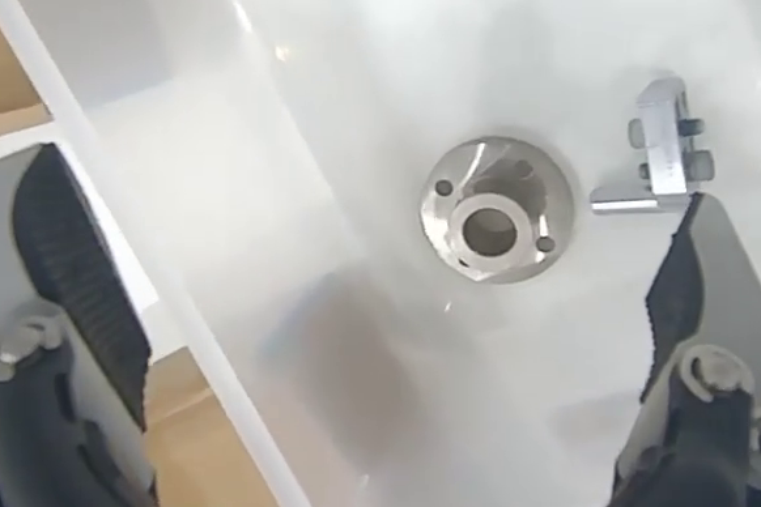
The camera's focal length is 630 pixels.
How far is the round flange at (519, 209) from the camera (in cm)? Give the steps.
Real span ≈ 5.4 cm
Opposite edges: (420, 209), (573, 209)
Span in pixels = 573 - 420 = 153 px
Depth = focal length * real span / span in pixels = 630 * 5.4 / 153 = 22.2 cm
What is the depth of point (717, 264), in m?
0.101
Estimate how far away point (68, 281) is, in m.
0.102
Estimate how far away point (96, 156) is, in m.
0.175
